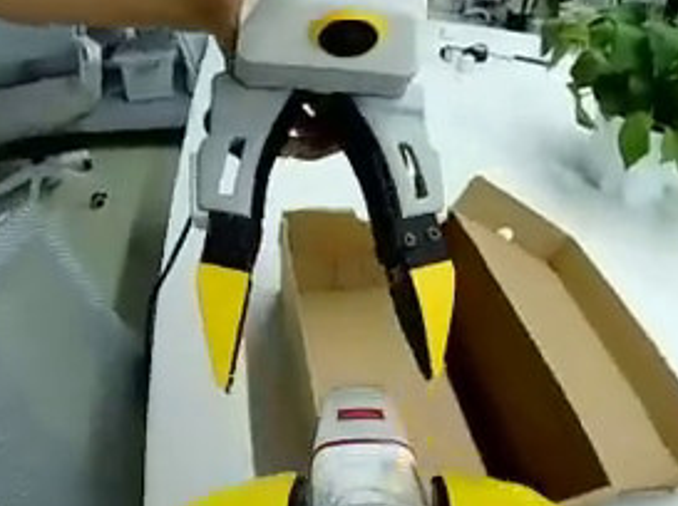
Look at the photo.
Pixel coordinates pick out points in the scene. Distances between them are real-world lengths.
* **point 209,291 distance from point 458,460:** 0.244 metres
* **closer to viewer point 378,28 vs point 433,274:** point 378,28
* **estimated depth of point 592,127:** 0.728 metres
